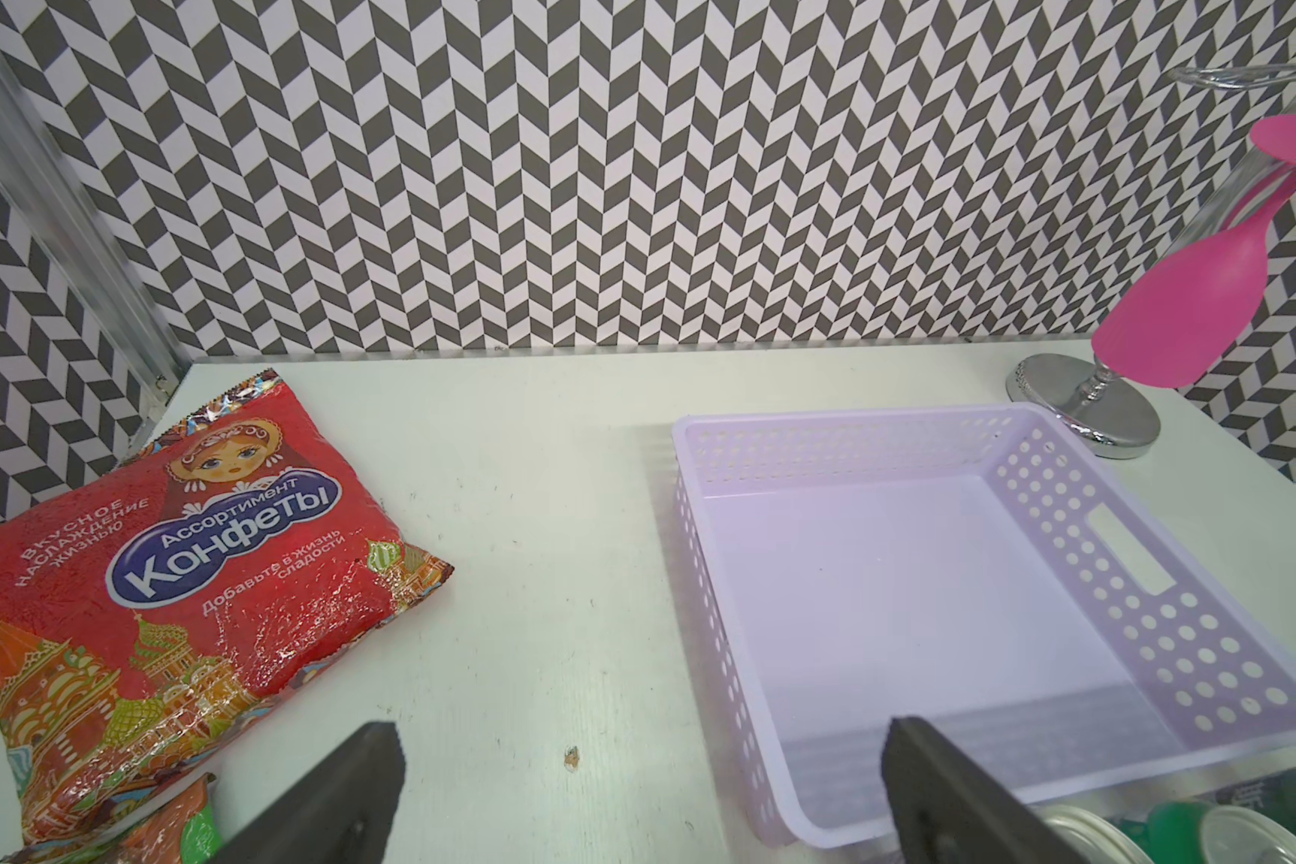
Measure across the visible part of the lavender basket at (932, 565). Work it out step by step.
Physical size ≈ 34.1 cm
Edges: (706, 644), (1174, 540)
Size in pixels = √((1174 − 706)² + (644 − 540)²) = 479 px
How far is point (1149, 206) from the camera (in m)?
0.601
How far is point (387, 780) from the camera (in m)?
0.086
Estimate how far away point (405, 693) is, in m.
0.318
